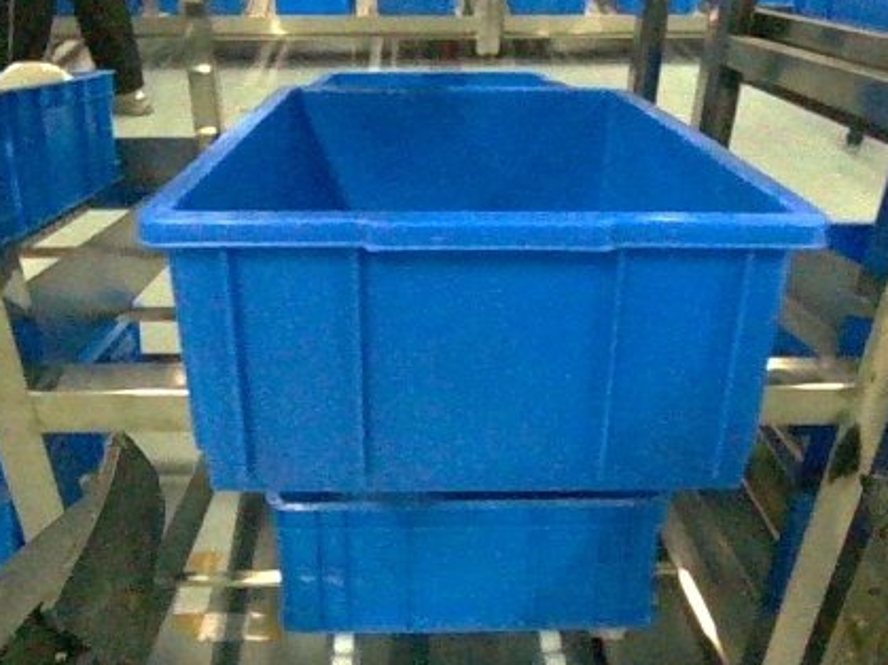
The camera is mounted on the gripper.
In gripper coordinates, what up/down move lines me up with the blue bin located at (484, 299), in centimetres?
down 16.7 cm
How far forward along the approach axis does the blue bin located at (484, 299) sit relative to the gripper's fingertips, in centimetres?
32.1 cm
